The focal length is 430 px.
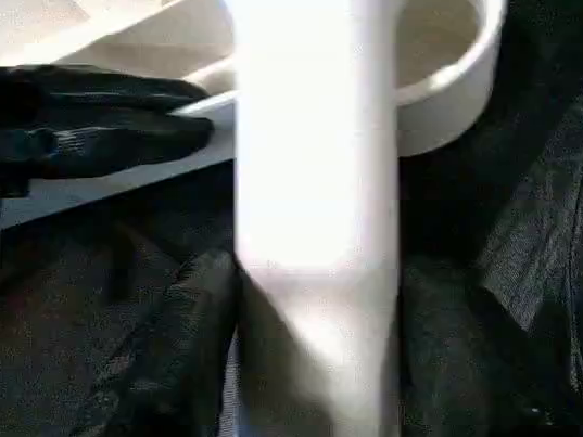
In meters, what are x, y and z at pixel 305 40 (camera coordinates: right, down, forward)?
(0.003, -0.038, 0.095)

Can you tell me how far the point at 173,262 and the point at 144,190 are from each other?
37mm

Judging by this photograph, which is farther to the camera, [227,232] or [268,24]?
[227,232]

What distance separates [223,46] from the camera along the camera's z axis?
18.6 cm

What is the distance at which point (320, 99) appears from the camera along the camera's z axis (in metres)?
0.094

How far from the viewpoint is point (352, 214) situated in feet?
0.302

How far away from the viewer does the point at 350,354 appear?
0.292 ft

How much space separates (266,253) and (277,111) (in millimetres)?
31

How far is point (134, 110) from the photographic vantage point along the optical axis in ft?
0.444

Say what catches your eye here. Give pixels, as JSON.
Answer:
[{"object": "round corner socket", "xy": [447, 72]}]

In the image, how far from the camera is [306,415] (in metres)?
0.089

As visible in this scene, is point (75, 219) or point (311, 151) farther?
point (75, 219)

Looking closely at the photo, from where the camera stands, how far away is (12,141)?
127mm

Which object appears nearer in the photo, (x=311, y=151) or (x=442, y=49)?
(x=311, y=151)

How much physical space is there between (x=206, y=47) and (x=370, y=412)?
159 millimetres

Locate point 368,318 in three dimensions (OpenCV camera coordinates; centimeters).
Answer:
(1.6, 2.1, 9.0)

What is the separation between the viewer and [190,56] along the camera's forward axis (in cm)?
19.0
